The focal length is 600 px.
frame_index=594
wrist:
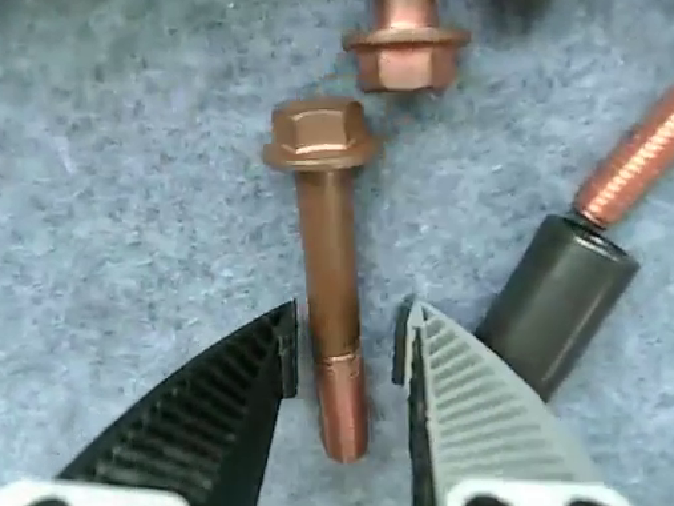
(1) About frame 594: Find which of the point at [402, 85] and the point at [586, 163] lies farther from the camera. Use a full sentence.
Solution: Of the pair the point at [402, 85] and the point at [586, 163], the one farther out is the point at [586, 163].
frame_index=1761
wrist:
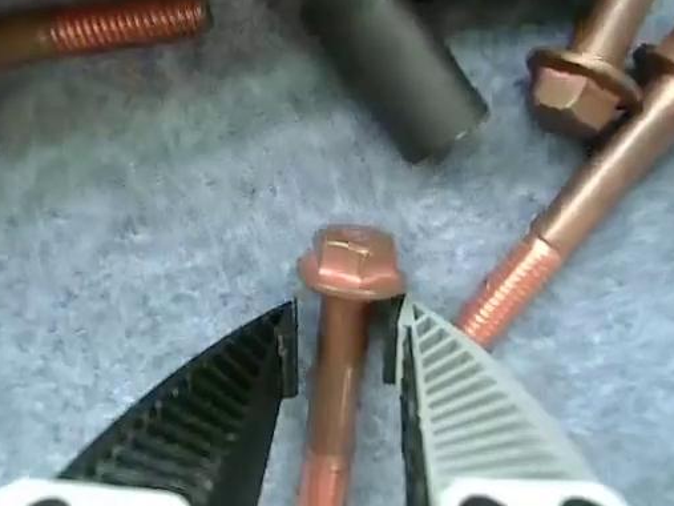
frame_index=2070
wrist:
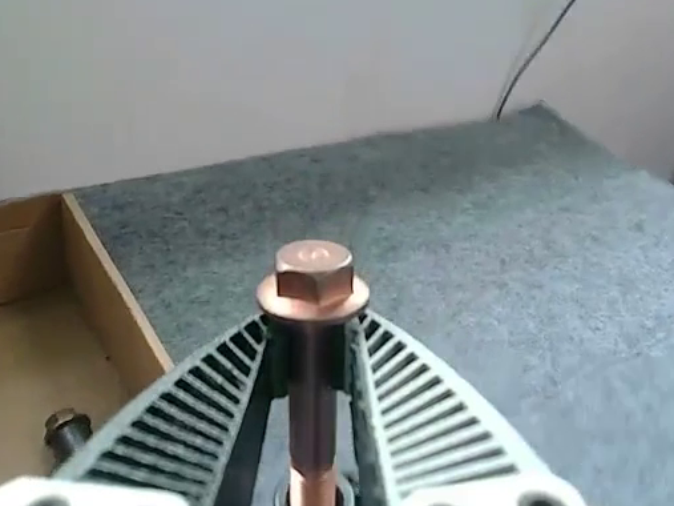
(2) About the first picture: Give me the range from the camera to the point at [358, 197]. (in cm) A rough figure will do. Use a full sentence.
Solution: The estimated depth of the point at [358, 197] from the camera is 11 cm.
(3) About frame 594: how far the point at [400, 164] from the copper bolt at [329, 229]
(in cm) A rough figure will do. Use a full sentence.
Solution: The distance from the point at [400, 164] to the copper bolt at [329, 229] is 2 cm.
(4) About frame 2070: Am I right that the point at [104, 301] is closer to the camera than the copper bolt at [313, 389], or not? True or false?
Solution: false
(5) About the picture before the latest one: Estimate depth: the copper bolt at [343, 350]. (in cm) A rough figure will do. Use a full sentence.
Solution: The distance between the lens and the copper bolt at [343, 350] is 11 cm.
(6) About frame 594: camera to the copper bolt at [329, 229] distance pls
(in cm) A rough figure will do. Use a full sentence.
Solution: The distance between the lens and the copper bolt at [329, 229] is 10 cm.
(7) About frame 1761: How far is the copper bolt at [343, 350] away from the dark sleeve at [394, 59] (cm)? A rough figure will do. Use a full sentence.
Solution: Going straight from the copper bolt at [343, 350] to the dark sleeve at [394, 59] covers 5 cm.
